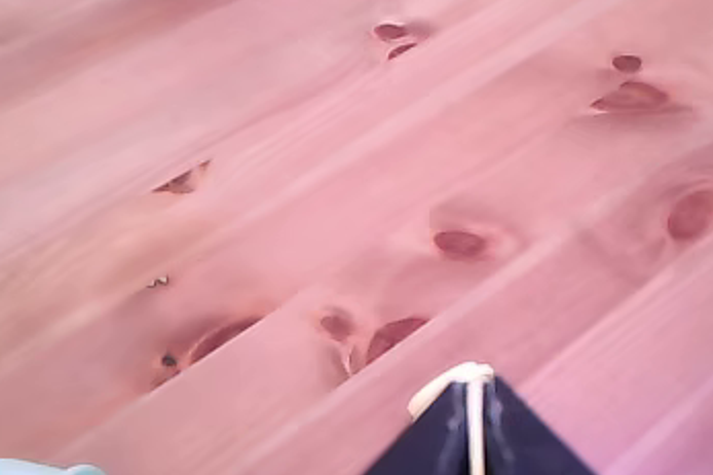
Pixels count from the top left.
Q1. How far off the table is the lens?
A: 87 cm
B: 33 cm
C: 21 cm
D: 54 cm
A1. B: 33 cm

